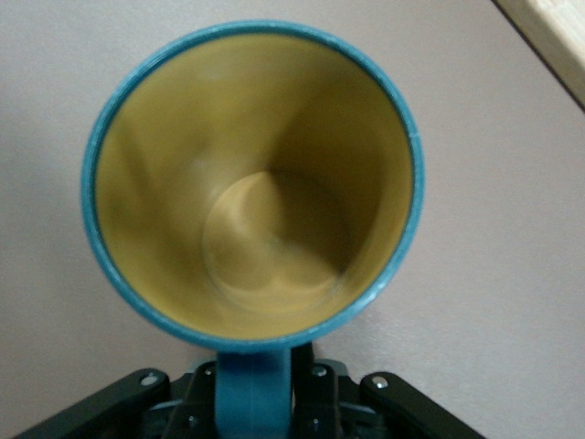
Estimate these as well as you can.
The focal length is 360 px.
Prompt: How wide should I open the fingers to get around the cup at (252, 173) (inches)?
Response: 3.1 in

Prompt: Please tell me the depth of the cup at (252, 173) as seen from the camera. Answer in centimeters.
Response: 17.2 cm

